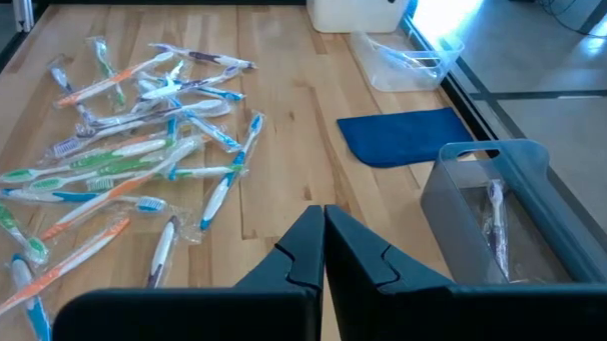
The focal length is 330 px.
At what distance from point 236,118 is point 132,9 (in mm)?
401

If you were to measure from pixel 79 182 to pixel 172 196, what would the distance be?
10.9 cm

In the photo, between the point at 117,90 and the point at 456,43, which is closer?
the point at 117,90

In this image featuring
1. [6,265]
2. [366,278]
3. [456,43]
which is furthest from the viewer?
[456,43]

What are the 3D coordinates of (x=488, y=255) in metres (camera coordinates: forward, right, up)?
(0.301, 0.169, -0.078)

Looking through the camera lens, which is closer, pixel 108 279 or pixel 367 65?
pixel 108 279

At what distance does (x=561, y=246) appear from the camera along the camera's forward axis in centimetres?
36.3

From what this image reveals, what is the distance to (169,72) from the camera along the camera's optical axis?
0.522 meters

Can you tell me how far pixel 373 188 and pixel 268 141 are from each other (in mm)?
155

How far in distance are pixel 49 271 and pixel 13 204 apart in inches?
4.29

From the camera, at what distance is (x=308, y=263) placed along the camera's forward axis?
67 mm

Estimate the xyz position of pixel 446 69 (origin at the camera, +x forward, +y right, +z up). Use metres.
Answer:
(0.530, 0.232, 0.165)

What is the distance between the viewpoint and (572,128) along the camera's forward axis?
1.876 m

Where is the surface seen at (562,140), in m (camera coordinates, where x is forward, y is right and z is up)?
(1.800, 1.426, 0.166)

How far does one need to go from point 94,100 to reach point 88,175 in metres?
0.150

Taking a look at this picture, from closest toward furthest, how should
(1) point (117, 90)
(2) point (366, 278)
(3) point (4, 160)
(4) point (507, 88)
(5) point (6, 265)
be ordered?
(2) point (366, 278), (5) point (6, 265), (3) point (4, 160), (1) point (117, 90), (4) point (507, 88)

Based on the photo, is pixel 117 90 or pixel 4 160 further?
pixel 117 90

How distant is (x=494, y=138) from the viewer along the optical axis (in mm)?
479

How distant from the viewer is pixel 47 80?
491 mm

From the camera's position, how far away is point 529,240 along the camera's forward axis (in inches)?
15.20

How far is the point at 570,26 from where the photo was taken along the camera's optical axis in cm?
270.5

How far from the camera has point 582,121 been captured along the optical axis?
1.923 meters

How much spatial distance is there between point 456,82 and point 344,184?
302mm
